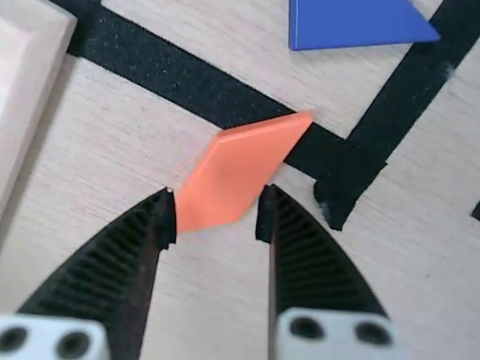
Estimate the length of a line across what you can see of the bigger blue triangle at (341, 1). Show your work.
Physical size ~ 3.7 cm
Edges: (289, 1), (410, 1)
Size in pixels = 410 - 289 = 121 px
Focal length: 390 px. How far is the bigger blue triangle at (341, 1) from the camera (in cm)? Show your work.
Distance = focal length * physical size / size in pixels = 390 * 3.7 / 121 = 11.9 cm
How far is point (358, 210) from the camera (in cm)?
15.5
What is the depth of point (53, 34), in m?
0.127
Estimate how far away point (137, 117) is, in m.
0.142
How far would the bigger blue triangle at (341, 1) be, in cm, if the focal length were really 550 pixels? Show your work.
Distance = focal length * physical size / size in pixels = 550 * 3.7 / 121 = 16.8 cm
